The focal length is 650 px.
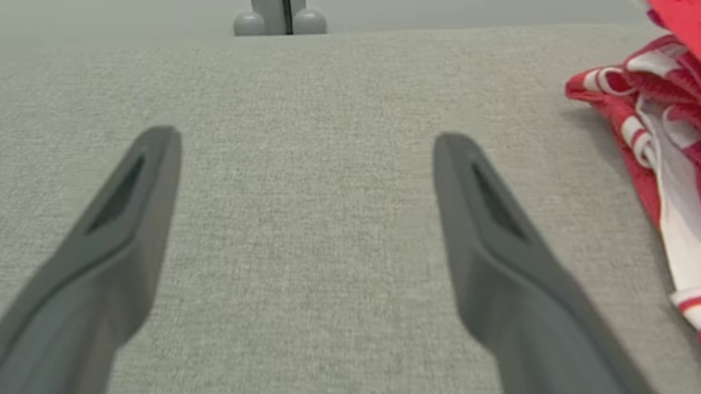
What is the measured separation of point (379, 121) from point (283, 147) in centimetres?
5.4

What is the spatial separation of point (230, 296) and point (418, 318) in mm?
73

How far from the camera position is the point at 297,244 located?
0.276 meters

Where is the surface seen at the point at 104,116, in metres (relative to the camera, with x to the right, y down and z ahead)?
(-0.141, -0.047, 0.358)

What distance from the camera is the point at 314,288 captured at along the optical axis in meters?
0.259

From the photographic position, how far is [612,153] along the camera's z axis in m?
0.314

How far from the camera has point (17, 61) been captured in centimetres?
43.2

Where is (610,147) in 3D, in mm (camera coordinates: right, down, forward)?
(125, -25, 317)

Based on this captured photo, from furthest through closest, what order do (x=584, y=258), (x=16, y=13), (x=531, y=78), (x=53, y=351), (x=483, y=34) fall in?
(x=16, y=13) > (x=483, y=34) > (x=531, y=78) > (x=584, y=258) > (x=53, y=351)

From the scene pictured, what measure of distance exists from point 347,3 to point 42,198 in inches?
19.01

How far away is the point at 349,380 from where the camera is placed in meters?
0.232

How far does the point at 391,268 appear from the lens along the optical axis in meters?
0.265

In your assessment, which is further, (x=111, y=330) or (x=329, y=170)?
(x=329, y=170)

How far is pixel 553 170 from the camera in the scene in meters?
0.306

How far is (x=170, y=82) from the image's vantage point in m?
0.387

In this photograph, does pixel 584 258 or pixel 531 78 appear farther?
pixel 531 78

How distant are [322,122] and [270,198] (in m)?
0.066

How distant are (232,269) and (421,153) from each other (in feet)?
0.365

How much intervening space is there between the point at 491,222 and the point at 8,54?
0.456 metres

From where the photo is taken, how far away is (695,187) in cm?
27.2

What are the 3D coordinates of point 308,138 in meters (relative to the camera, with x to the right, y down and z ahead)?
(-0.022, -0.031, 0.333)

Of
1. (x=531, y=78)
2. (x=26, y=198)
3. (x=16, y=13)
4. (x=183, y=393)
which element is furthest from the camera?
(x=16, y=13)

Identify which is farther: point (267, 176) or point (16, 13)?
point (16, 13)
